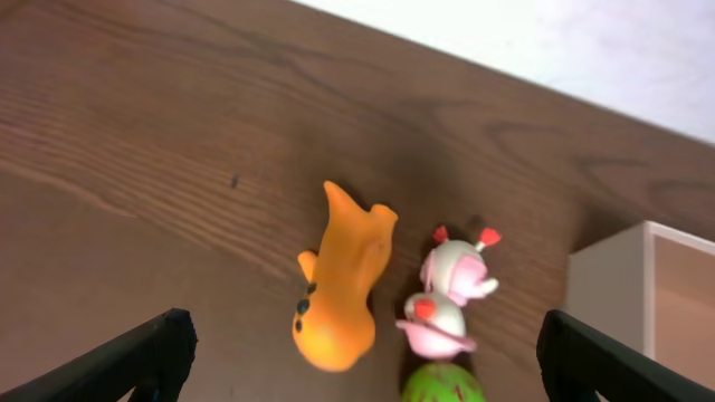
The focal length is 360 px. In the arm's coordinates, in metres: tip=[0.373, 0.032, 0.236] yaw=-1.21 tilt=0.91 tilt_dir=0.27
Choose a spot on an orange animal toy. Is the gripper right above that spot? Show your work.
Orange animal toy: pixel (341, 279)
Where the gripper would land: (327, 358)
Offset right in the picture ≈ 0.008 m
Offset up in the picture ≈ 0.058 m
Picture right, in the arm's axes = (cos(yaw), sin(yaw)) = (cos(-1.21), sin(-1.21)) = (0.353, -0.936)
Picture up, in the arm's axes = (-sin(yaw), cos(yaw)) = (0.936, 0.353)
Move = offset right × picture right + offset up × picture up = 0.008 × (0.353, -0.936) + 0.058 × (0.936, 0.353) = (0.057, 0.013) m
Goal = tip + move = (0.373, 0.032) + (0.057, 0.013) = (0.430, 0.045) m
Length of the move = √(0.057² + 0.013²) = 0.058 m
Lined up (within 0.02 m)? 0.058 ≥ 0.02, so no
